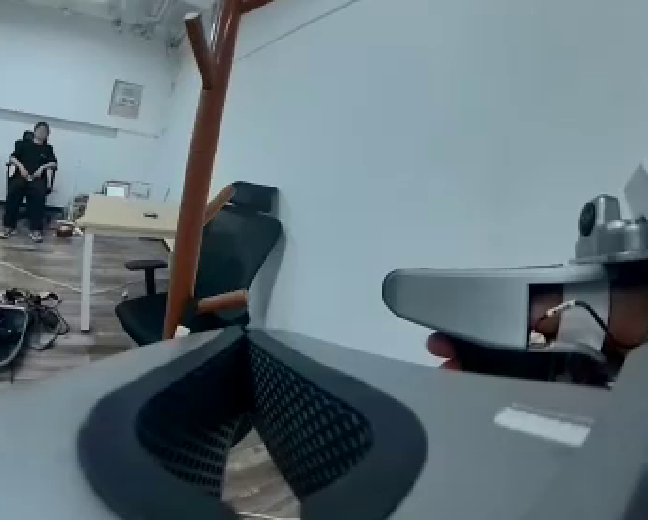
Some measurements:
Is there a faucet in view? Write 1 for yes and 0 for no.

0

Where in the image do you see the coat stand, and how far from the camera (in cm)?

(210, 147), 28.0 centimeters

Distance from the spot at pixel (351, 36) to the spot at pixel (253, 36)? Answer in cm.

Approx. 119.4 centimeters.

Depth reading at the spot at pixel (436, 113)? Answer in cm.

Approx. 91.7 centimeters.

